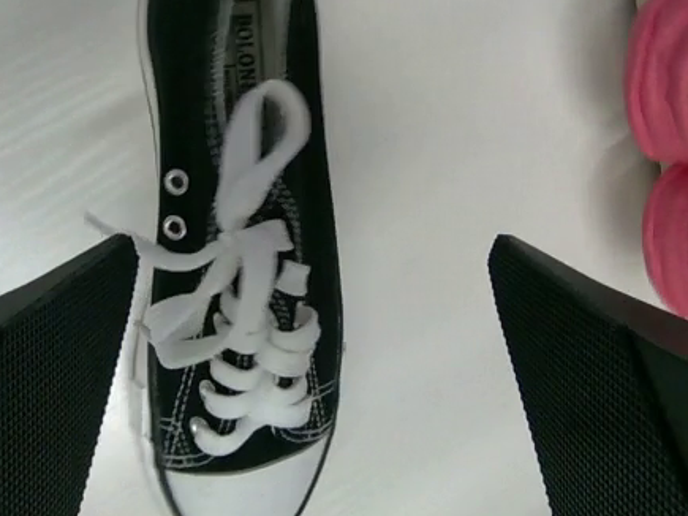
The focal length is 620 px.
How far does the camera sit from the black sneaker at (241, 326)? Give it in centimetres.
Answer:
roughly 21.6cm
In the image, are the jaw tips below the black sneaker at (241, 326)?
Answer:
no
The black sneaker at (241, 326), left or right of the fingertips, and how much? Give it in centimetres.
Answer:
2.6cm to the left
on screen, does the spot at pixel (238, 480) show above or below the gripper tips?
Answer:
below
